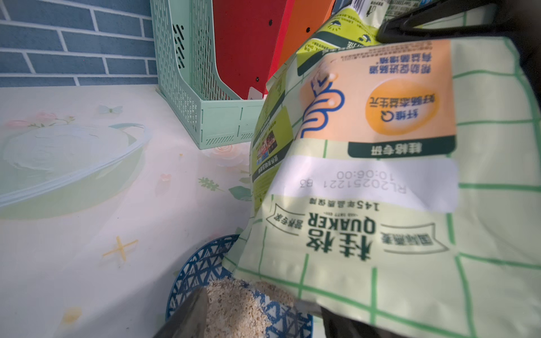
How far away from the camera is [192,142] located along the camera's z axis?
0.381m

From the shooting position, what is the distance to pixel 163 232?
24.0 cm

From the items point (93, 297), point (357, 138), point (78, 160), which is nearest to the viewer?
point (357, 138)

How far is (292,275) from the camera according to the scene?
0.069m

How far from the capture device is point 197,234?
0.249 meters

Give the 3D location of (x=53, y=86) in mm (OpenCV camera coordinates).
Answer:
(-466, -199, 419)

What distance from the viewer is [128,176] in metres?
0.285

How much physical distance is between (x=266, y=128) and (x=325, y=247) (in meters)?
0.114

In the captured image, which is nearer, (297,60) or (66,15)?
(297,60)

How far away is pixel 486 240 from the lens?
0.178 feet

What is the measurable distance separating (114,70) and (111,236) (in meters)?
0.454

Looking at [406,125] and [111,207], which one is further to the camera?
[111,207]

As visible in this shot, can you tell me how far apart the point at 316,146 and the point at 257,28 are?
14.51 inches

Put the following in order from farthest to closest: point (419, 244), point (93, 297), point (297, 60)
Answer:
point (93, 297)
point (297, 60)
point (419, 244)

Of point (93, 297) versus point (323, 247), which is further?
point (93, 297)

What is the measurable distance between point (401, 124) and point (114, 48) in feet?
2.042

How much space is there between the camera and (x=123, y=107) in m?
0.405

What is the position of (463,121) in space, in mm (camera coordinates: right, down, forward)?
(69, -20, 66)

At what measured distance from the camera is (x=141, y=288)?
0.194m

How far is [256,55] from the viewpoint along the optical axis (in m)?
0.373

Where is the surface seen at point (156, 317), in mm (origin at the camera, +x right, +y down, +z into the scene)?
(-104, 122, 181)

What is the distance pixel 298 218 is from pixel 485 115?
2.75 inches

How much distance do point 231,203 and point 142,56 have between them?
47.6 cm
